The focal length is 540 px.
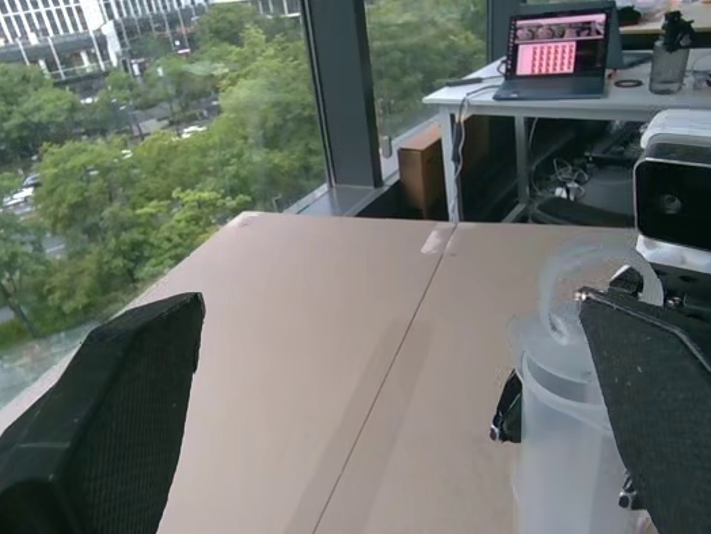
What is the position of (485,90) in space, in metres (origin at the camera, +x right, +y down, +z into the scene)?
(0.350, -0.479, 1.483)

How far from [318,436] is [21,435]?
0.416 meters

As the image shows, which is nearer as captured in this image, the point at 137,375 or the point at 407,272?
the point at 137,375

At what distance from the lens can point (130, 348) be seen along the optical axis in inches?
2.83

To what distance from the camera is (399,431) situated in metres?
0.455

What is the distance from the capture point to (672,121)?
8.32 inches

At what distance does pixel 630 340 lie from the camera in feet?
0.284

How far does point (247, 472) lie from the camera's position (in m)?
0.429

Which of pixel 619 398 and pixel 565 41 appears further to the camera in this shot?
pixel 565 41

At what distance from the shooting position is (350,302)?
0.642m

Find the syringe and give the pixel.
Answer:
(565, 455)

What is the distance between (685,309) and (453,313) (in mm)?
412

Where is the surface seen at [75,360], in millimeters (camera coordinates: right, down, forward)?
(-38, 13, 72)

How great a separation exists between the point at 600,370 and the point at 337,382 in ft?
1.424

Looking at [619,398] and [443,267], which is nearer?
[619,398]

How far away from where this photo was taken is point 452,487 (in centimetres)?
40.1

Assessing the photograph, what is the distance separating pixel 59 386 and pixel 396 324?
535mm

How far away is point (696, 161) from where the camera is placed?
0.191 meters
